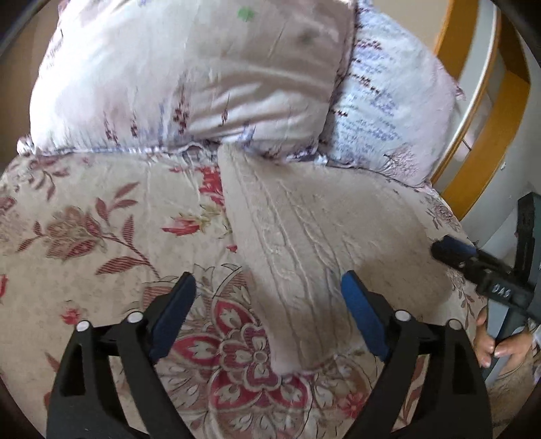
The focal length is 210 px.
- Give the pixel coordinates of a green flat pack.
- I can't tell, because I don't see any green flat pack.
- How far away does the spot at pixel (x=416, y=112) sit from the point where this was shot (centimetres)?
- 32.2cm.
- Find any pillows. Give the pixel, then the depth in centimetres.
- (x=203, y=78), 19.1cm
